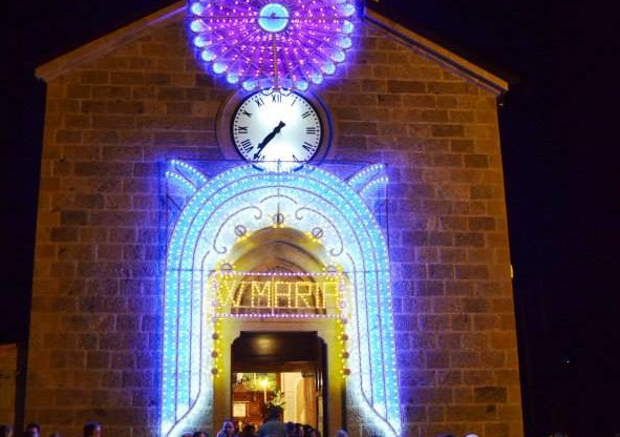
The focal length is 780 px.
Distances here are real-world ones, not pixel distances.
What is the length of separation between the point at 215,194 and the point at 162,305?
1.67 m

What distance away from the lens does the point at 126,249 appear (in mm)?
10779

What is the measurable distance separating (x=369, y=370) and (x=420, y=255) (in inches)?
71.6

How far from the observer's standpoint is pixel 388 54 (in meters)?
12.0

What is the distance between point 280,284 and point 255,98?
278 cm

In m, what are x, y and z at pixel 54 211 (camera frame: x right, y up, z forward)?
(-3.57, 0.10, 10.78)

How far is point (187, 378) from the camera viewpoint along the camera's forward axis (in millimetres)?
10254

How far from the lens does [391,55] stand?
12053 millimetres

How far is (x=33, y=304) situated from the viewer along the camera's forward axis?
10411mm

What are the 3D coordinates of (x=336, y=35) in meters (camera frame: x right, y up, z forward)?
(0.40, 2.80, 11.85)

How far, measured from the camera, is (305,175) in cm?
1089

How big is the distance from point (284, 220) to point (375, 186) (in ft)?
4.67

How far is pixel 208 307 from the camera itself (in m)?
10.8

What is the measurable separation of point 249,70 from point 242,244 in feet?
8.58

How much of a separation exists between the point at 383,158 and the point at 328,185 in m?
1.17

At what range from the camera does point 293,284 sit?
1141 cm

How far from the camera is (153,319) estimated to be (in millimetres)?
10533

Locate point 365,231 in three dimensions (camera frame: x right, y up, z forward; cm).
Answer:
(78, -18, 1092)
